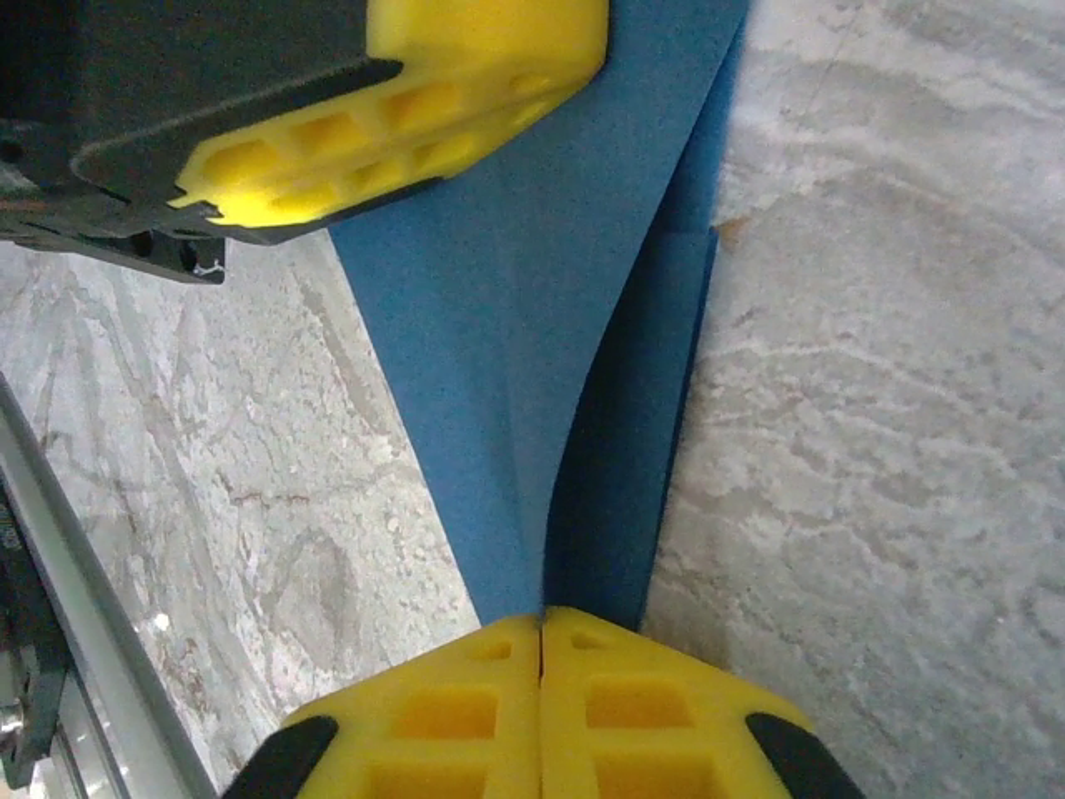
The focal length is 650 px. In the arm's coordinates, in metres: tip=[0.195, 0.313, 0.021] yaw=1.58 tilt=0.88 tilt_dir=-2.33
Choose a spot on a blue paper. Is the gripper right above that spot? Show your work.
Blue paper: pixel (490, 278)
Where the gripper would land: (570, 637)
Error right in the image ≈ -0.014 m
Error up in the image ≈ 0.059 m
Image right, in the arm's axes = (cos(yaw), sin(yaw)) = (cos(1.58), sin(1.58)) = (-0.009, 1.000)
Image up, in the arm's axes = (-sin(yaw), cos(yaw)) = (-1.000, -0.009)
Move = error right × image right + error up × image up = -0.014 × (-0.009, 1.000) + 0.059 × (-1.000, -0.009) = (-0.059, -0.015) m
Goal = tip + move = (0.195, 0.313) + (-0.059, -0.015) = (0.136, 0.298) m
Length of the move = √((-0.059)² + (-0.015)²) = 0.061 m
Lined up (within 0.02 m)? 0.061 ≥ 0.02, so no
